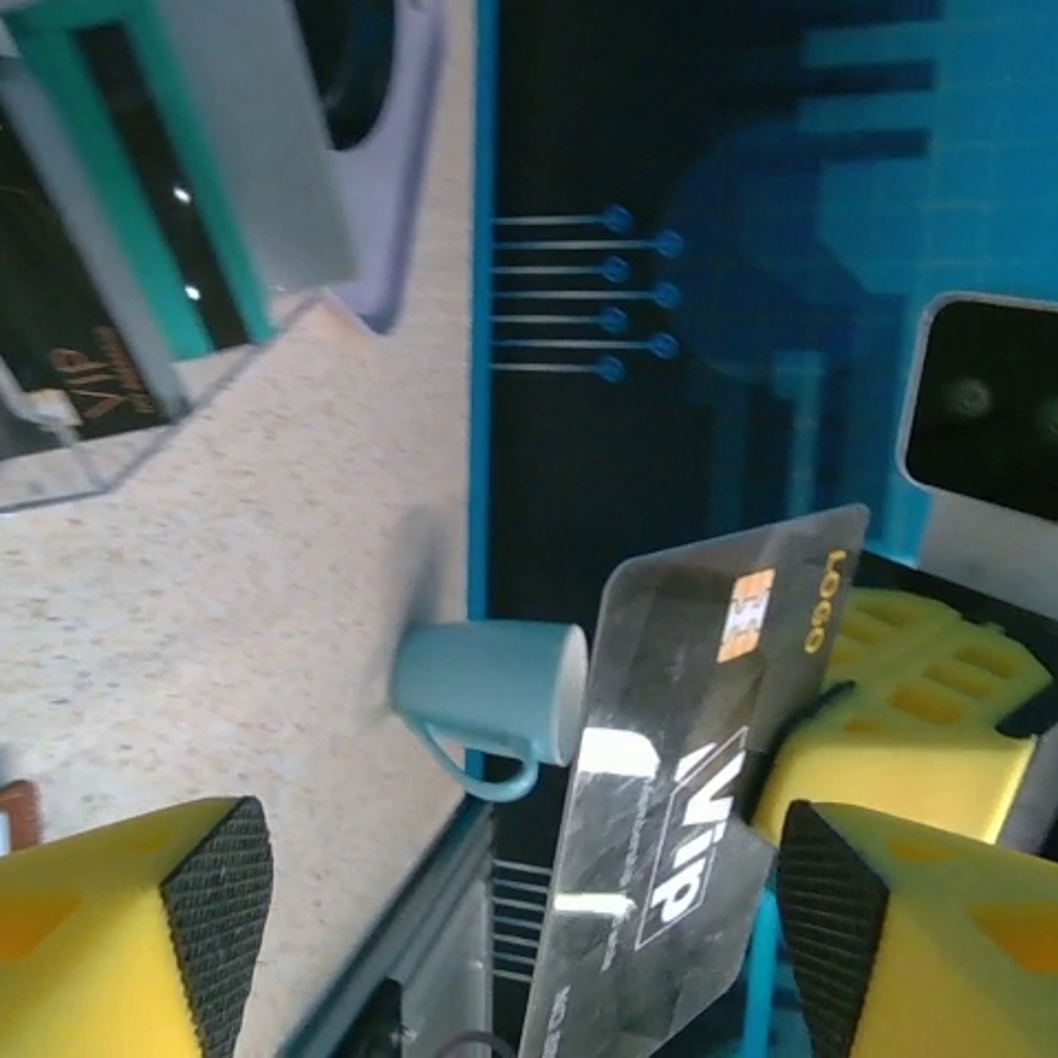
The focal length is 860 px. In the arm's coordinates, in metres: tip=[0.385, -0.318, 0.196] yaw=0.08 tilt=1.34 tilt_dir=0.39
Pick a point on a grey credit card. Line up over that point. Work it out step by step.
Grey credit card: pixel (715, 638)
Going straight down, the gripper lands at: (522, 843)
Offset right in the picture ≈ 0.018 m
Offset up in the picture ≈ 0.020 m
Picture right, in the arm's axes = (cos(yaw), sin(yaw)) = (cos(0.08), sin(0.08)) = (0.997, 0.080)
Picture up, in the arm's axes = (-sin(yaw), cos(yaw)) = (-0.080, 0.997)
Move = offset right × picture right + offset up × picture up = 0.018 × (0.997, 0.080) + 0.020 × (-0.080, 0.997) = (0.016, 0.021) m
Target = tip + move = (0.385, -0.318) + (0.016, 0.021) = (0.401, -0.297) m
Length of the move = √(0.016² + 0.021²) = 0.026 m
Lined up before moving (within 0.02 m)? 0.026 ≥ 0.02, so no
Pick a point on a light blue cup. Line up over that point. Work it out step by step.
Light blue cup: pixel (479, 684)
Going straight down, the gripper lands at: (522, 843)
Offset right in the picture ≈ 0.370 m (measured parallel to the ground, though from here the point appears left of the landing spot)
Offset up in the picture ≈ -0.125 m (measured parallel to the ground, though from here the point appears above the landing spot)
Picture right, in the arm's axes = (cos(yaw), sin(yaw)) = (cos(0.08), sin(0.08)) = (0.997, 0.080)
Picture up, in the arm's axes = (-sin(yaw), cos(yaw)) = (-0.080, 0.997)
Move = offset right × picture right + offset up × picture up = 0.370 × (0.997, 0.080) + (-0.125) × (-0.080, 0.997) = (0.379, -0.095) m
Target = tip + move = (0.385, -0.318) + (0.379, -0.095) = (0.764, -0.413) m
Length of the move = √(0.379² + (-0.095)²) = 0.391 m
Lined up before moving (within 0.02 m)? 0.391 ≥ 0.02, so no
